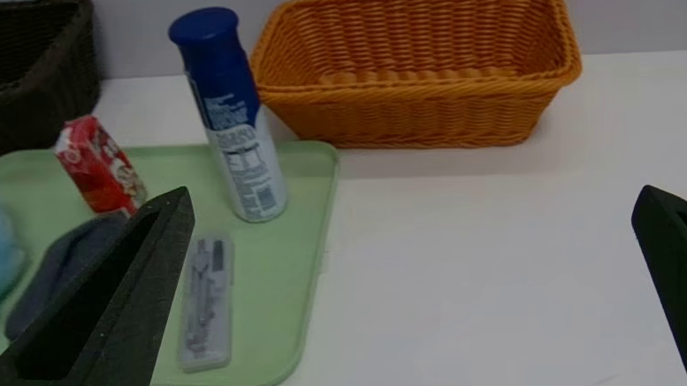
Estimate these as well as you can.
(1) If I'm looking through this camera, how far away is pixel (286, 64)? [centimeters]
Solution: Approximately 59.6 centimeters.
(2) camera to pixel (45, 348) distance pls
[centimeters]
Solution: I'd say 8.0 centimeters.
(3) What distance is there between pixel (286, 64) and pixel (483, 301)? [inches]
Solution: The distance is about 12.7 inches.
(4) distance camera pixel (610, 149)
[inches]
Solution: Its depth is about 20.2 inches.
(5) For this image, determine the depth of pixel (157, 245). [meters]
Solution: The depth is 0.100 meters.
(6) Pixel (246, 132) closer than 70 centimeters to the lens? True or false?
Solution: True
